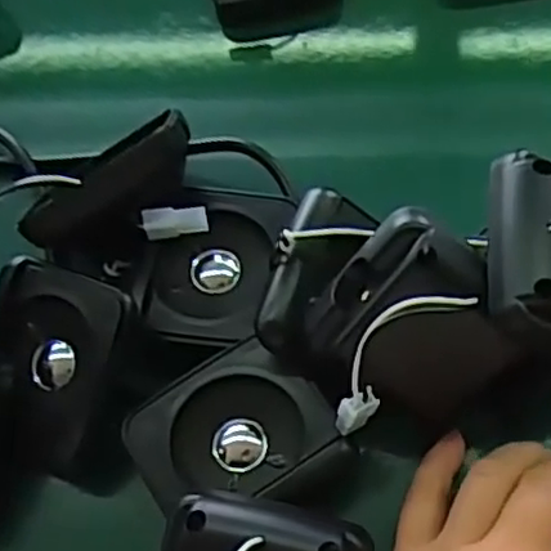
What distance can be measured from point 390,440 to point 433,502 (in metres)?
0.034

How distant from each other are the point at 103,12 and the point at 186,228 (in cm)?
18.6

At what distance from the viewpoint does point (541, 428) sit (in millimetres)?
299

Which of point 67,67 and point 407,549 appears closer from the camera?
point 407,549

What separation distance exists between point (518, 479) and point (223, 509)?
0.101m

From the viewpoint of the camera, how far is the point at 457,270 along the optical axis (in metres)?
0.266

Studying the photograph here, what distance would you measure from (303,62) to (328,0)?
0.044 metres

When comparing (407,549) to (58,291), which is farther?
(58,291)

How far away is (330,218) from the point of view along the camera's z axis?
31.7cm

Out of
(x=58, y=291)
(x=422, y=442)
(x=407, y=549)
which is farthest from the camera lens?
(x=58, y=291)

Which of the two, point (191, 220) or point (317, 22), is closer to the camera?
point (191, 220)

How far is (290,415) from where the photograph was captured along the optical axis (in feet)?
0.984

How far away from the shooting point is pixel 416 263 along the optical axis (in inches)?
10.32

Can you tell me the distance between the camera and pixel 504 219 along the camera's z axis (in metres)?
0.273

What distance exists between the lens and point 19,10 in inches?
19.51

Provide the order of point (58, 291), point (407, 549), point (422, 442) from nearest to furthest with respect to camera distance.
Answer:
1. point (407, 549)
2. point (422, 442)
3. point (58, 291)

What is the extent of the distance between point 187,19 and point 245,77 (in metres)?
0.069

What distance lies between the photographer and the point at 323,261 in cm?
30.7

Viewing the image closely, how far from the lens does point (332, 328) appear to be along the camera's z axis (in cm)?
28.2

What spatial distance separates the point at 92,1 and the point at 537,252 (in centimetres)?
30.9

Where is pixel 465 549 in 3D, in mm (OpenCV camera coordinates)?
(60, 88, 243)

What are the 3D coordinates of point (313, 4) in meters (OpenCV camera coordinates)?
(0.022, -0.136, 0.444)

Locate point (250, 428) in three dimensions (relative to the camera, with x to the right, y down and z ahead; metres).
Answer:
(-0.010, 0.058, 0.304)
